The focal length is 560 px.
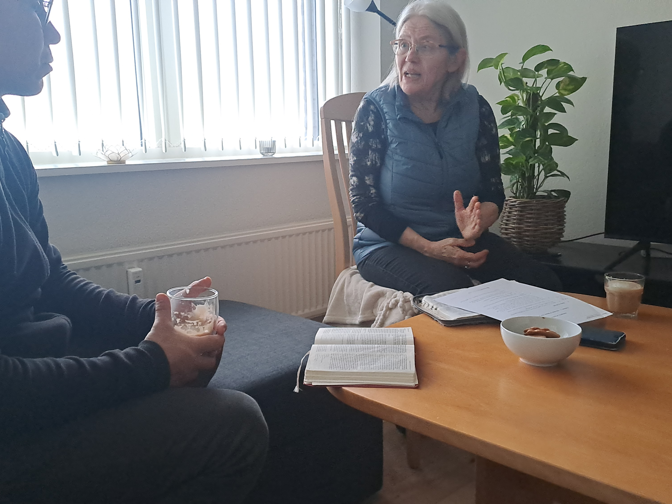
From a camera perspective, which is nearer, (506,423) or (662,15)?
(506,423)

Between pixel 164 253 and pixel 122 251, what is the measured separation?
0.15m

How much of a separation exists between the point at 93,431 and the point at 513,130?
5.79 ft

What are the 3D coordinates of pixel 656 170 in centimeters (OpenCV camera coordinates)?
(110, -28, 191)

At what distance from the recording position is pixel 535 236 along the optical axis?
2071mm

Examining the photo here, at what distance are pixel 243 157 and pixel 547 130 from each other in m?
1.16

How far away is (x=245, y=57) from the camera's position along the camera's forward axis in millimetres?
2230

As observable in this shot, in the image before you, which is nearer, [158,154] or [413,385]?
[413,385]

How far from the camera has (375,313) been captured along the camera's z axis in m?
1.65

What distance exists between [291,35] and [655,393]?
2057 mm

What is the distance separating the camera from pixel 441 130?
1833 mm

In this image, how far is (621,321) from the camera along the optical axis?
1153 millimetres

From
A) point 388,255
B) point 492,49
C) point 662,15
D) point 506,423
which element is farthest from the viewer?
point 492,49

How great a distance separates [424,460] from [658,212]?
1183 mm

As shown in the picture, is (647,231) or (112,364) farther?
(647,231)

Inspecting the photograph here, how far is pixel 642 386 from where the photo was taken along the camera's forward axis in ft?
2.75

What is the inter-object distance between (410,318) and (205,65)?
1.45 meters

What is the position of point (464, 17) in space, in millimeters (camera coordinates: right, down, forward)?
(628, -1146, 2717)

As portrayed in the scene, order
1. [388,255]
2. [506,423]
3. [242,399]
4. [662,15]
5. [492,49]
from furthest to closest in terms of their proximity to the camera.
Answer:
[492,49]
[662,15]
[388,255]
[242,399]
[506,423]

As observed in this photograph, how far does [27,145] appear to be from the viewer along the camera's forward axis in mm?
1736

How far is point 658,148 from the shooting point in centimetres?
189

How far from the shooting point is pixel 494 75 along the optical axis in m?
2.62

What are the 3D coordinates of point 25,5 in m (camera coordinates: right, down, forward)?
(-0.49, -0.39, 0.87)
